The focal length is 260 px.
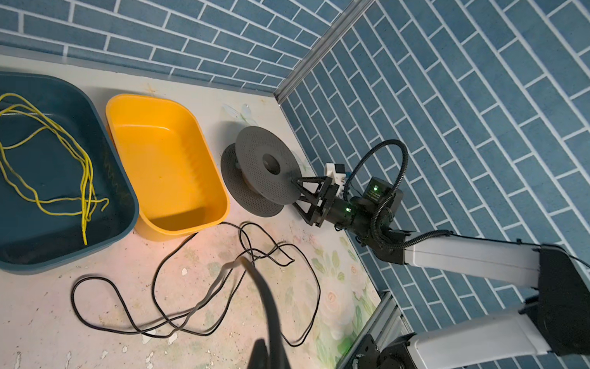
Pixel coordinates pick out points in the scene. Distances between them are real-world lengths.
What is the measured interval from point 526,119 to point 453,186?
0.189 m

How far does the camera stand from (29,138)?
335 millimetres

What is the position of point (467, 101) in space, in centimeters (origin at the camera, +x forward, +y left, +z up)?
(68.9, -40.6, 18.1)

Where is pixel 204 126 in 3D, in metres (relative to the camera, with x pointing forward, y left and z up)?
(0.609, 0.221, 0.128)

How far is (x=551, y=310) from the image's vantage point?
1.235ft

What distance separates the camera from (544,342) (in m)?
0.386

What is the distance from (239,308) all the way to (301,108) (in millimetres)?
688

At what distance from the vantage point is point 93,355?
0.937ft

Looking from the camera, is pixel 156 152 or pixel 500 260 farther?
pixel 156 152

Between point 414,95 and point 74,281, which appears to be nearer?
point 74,281

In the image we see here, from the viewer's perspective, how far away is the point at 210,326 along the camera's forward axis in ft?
1.329

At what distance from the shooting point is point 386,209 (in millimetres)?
553

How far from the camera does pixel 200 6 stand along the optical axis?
53.1cm

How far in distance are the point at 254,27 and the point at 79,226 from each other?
0.565 meters

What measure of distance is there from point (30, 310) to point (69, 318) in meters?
0.041

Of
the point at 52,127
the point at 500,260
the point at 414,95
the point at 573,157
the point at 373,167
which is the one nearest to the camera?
the point at 52,127

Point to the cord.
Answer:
(154, 283)

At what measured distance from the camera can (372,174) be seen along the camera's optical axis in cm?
84.0
